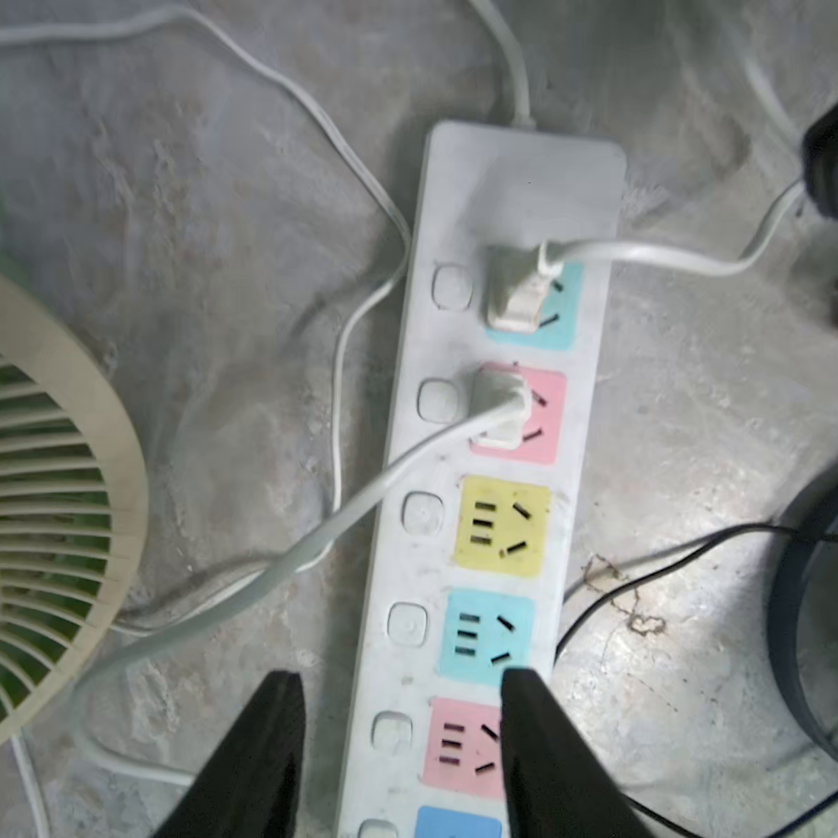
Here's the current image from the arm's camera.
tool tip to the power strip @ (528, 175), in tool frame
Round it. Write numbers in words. Five centimetres right, nine centimetres up, thirteen centimetres forward.
